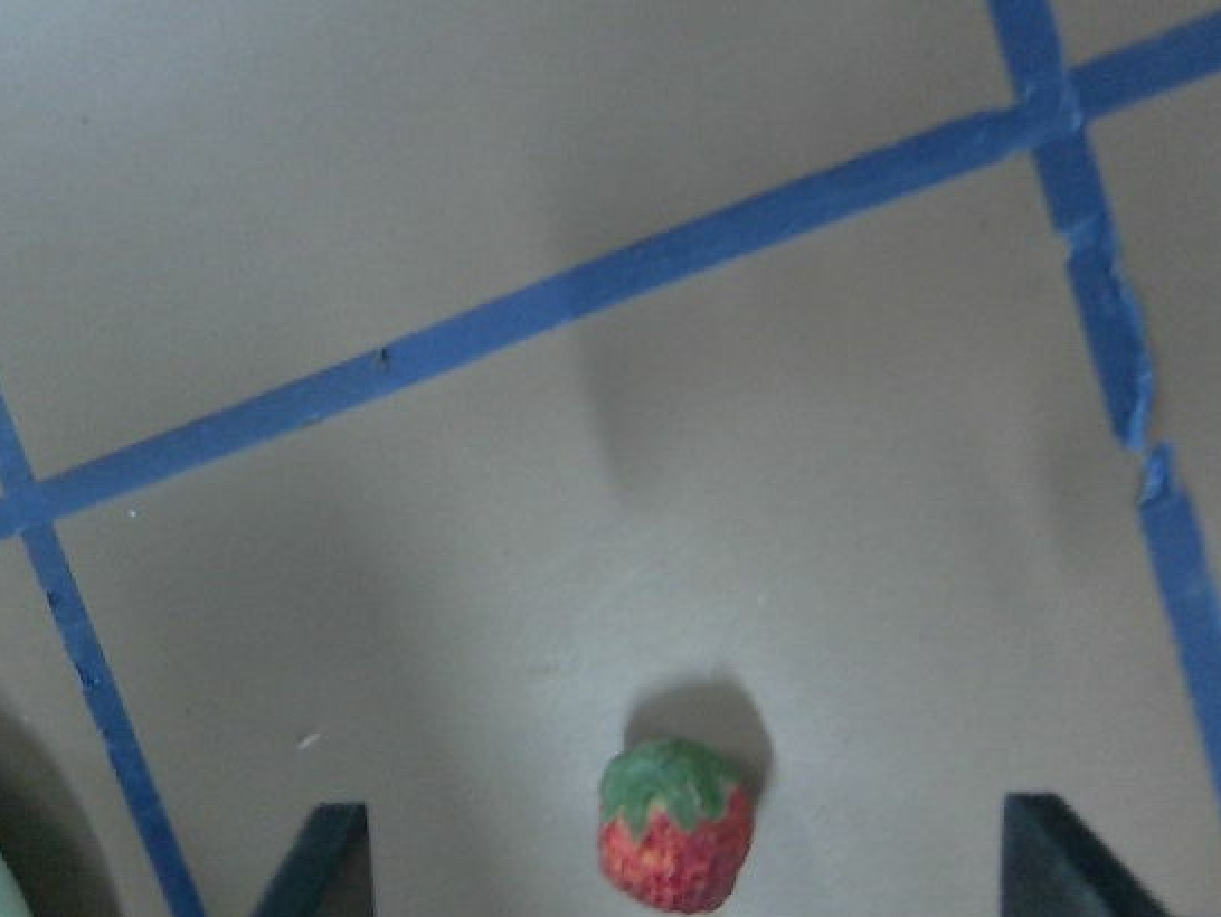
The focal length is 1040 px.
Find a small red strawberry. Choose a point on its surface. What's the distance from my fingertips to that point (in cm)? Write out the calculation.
Where the fingertips would meet: pixel (679, 824), depth ≈ 16.0 cm
Small red strawberry: pixel (678, 817), depth ≈ 20.1 cm
Ahead = object depth - fingertip depth = 20.1 - 16.0 = 4.1 cm
Right of the fingertips ≈ 0.3 cm
Down from the fingertips ≈ 1.3 cm
Straight-line distance = sqrt(ahead^2 + right^2 + down^2) = sqrt(4.1^2 + 0.3^2 + 1.3^2) = 4.3 cm
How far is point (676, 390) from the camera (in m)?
0.206
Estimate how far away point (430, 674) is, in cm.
22.7
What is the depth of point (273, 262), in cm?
22.2
